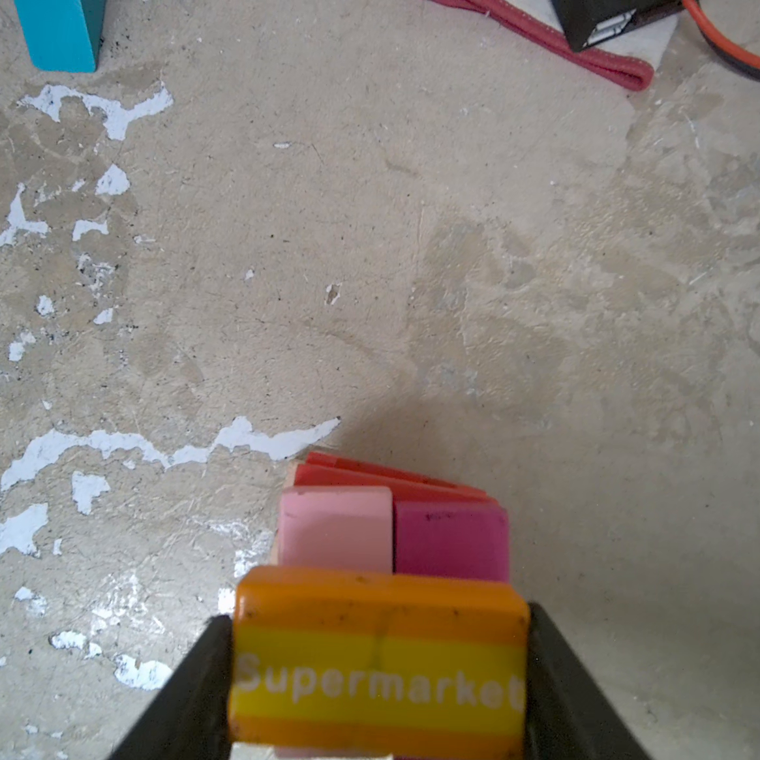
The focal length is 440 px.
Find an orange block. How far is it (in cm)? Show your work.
Location: (380, 664)
Endpoints: (234, 654), (524, 676)
Span in the image = sqrt((524 - 234)**2 + (676 - 654)**2) = 291 px
Actual span ~ 5.2 cm
Distance from the camera = focal length * actual span / span in the image = 440 * 5.2 / 291 = 7.9 cm
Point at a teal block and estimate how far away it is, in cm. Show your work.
Location: (58, 28)
Endpoints: (24, 36), (100, 36)
Span in the image = 100 - 24 = 76 px
Actual span ~ 3.2 cm
Distance from the camera = focal length * actual span / span in the image = 440 * 3.2 / 76 = 18.5 cm
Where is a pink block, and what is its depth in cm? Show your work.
Location: (333, 520)
Endpoints: (278, 529), (392, 529)
Span in the image = 392 - 278 = 114 px
Actual span ~ 2.9 cm
Distance from the camera = focal length * actual span / span in the image = 440 * 2.9 / 114 = 11.2 cm
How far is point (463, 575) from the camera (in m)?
0.111
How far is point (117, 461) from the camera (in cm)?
18.6
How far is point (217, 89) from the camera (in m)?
0.207
